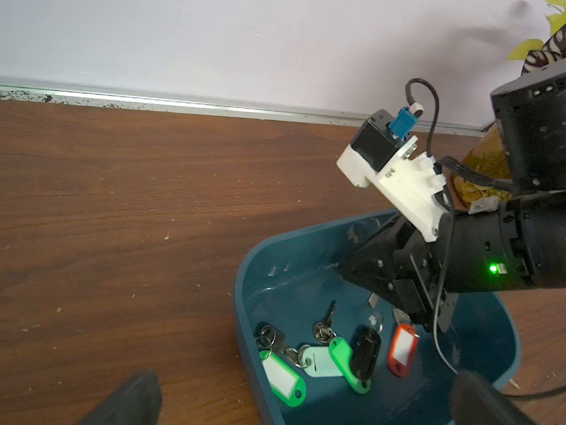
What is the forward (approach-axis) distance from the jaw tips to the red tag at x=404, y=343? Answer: 0.150 metres
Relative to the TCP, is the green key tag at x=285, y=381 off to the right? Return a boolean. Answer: false
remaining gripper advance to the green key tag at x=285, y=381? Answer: 0.097 metres
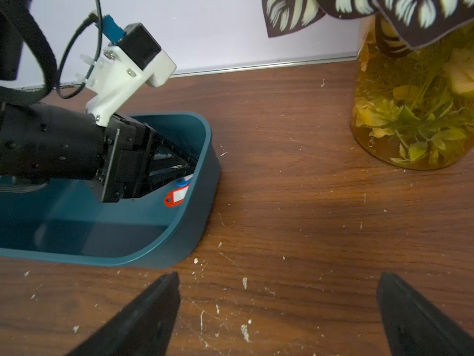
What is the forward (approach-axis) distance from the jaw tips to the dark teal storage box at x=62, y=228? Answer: 0.149 metres
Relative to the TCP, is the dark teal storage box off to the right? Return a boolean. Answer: false
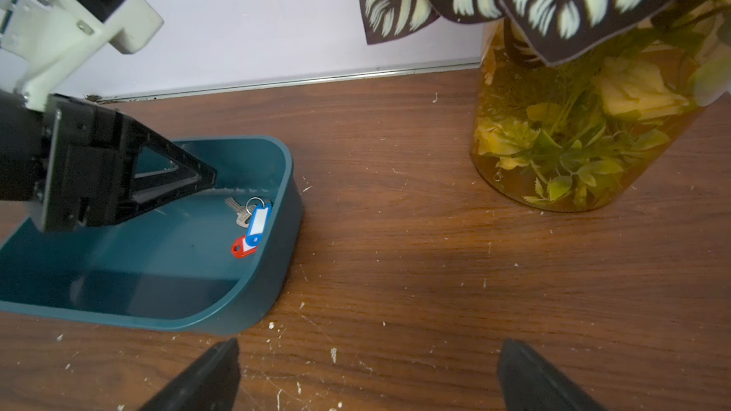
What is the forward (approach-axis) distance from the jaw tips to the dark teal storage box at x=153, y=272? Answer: 0.160 metres
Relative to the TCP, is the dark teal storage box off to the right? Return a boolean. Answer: false
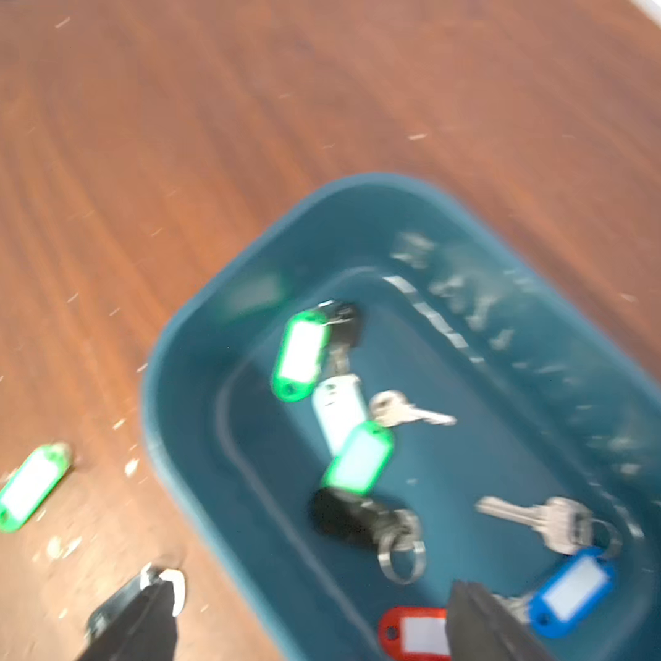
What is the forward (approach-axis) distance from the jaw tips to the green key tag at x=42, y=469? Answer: 0.123 metres
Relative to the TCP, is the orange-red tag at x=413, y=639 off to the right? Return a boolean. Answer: true
